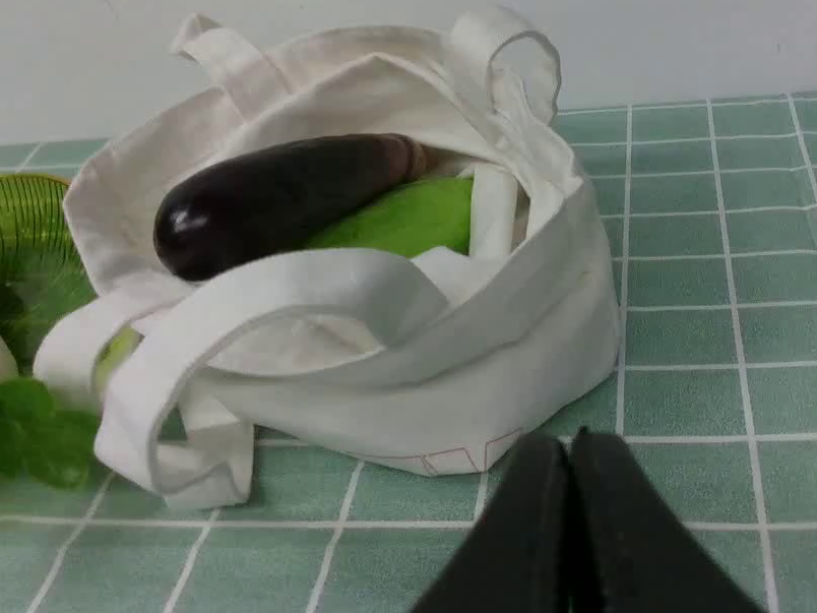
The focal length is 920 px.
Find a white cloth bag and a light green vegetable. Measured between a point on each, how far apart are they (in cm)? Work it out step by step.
White cloth bag: at (479, 349), depth: about 31.4 cm
Light green vegetable: at (407, 216), depth: about 42.6 cm
Difference in the image plane: about 6.3 cm
Depth difference = 42.6 - 31.4 = 11.2 cm
Distance = sqrt(difference in the image plane^2 + depth difference^2) = sqrt(6.3^2 + 11.2^2) = 12.9 cm
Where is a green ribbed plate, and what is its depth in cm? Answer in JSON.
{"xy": [21, 216], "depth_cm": 47.5}
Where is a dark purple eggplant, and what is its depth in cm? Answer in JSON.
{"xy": [276, 197], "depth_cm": 37.1}
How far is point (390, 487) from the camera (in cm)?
34.7
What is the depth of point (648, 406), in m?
0.38
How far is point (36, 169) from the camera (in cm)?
59.4
